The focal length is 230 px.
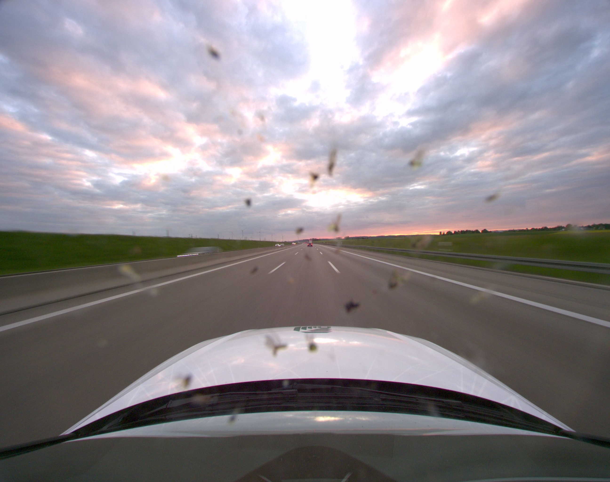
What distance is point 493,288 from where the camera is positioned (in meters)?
7.07

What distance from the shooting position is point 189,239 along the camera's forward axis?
6257 cm

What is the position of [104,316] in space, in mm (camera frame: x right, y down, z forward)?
(-4526, 1667, 5038)

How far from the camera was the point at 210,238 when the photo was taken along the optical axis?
7853 cm

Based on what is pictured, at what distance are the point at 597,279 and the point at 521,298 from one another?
412cm

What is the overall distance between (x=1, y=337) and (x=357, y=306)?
6.61 metres

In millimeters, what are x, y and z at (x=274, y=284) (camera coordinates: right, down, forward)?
(-1285, 1651, 8495)

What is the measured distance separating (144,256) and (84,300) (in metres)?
38.5

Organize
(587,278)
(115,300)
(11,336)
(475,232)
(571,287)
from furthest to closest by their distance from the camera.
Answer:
(475,232), (587,278), (571,287), (115,300), (11,336)

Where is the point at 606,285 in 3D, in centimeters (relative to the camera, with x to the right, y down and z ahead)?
(894, 136, 686)

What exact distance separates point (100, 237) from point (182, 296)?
136ft

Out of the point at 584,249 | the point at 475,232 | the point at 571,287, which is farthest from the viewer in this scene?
the point at 475,232

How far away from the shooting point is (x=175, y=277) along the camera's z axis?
35.5ft

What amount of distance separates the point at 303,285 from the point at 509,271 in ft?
30.6

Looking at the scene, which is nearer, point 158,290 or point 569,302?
point 569,302

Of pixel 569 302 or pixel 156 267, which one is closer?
pixel 569 302

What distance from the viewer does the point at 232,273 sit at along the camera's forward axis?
39.4 feet

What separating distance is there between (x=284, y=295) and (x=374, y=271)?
21.1 ft

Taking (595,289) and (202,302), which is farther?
(595,289)

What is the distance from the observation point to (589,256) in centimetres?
883

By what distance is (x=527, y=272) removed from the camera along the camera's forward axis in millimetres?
9524

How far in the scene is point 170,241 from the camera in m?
52.9

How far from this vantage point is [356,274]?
10728 mm
